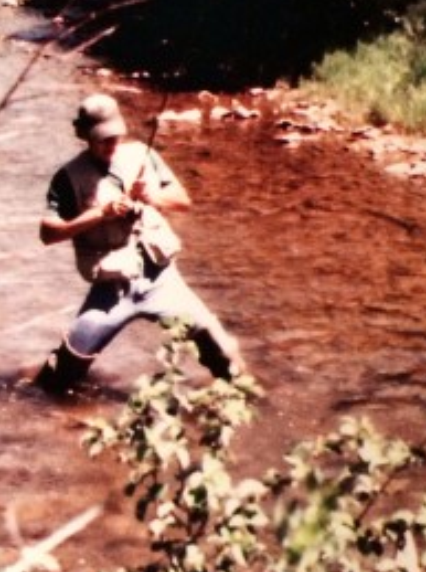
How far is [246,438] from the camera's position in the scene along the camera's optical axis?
7.34m

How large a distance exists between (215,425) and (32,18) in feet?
63.8

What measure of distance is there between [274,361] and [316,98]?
8.37 metres

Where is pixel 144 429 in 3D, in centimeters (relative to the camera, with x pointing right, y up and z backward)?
(-19, -40, -348)

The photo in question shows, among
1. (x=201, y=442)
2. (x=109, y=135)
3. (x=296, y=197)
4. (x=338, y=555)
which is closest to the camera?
(x=338, y=555)

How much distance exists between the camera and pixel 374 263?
10.4m

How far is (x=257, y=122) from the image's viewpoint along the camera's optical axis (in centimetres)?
1560

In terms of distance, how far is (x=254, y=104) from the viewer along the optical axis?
1647 cm

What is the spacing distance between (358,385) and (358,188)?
4.83 metres

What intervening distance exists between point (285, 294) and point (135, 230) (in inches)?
104

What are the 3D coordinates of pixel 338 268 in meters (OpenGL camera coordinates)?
(1.06, 0.15, -10.37)

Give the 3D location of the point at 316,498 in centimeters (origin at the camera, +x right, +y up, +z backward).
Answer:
(18, -36, -208)

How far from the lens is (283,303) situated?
963 cm

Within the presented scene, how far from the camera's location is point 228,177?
1331 centimetres

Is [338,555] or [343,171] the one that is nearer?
[338,555]

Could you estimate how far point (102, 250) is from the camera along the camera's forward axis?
758cm

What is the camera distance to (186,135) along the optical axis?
49.9 ft

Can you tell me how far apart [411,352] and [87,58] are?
505 inches

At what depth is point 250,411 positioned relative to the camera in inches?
141

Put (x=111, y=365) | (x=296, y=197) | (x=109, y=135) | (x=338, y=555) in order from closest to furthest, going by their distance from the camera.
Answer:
(x=338, y=555)
(x=109, y=135)
(x=111, y=365)
(x=296, y=197)

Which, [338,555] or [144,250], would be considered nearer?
[338,555]

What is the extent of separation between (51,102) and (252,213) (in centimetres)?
518
